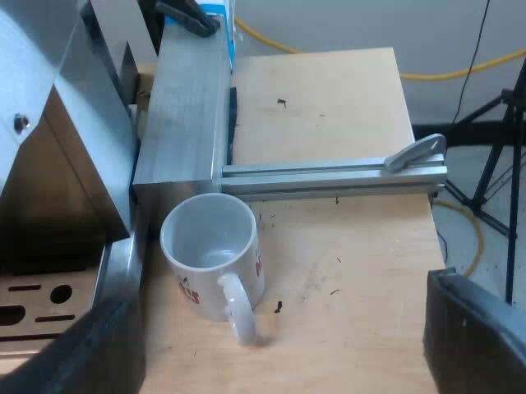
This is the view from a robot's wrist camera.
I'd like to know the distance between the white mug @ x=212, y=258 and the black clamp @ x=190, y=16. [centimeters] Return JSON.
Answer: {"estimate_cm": 33.6}
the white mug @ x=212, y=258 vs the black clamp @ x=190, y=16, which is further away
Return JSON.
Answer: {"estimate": "black clamp"}
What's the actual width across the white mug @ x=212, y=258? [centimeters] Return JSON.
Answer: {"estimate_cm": 7.5}
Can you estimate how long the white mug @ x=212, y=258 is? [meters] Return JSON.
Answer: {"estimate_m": 0.119}
